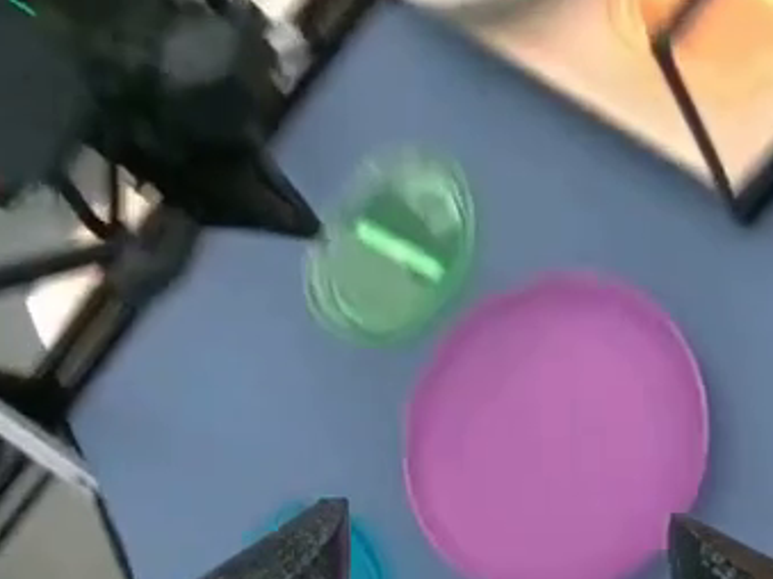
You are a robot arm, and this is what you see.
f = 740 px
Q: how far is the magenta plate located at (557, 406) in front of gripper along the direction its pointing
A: 33 cm
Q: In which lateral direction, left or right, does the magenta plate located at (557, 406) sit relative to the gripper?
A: right
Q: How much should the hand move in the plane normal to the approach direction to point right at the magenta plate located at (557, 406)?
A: 7 cm right and 11 cm down
